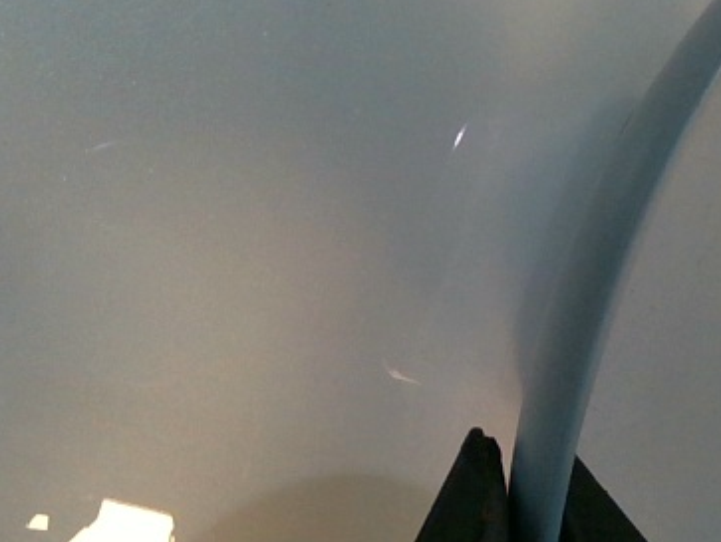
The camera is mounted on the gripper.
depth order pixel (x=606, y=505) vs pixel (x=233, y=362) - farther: pixel (x=233, y=362)
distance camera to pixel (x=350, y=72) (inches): 16
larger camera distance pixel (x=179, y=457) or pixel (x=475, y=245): pixel (x=475, y=245)
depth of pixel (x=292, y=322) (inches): 15
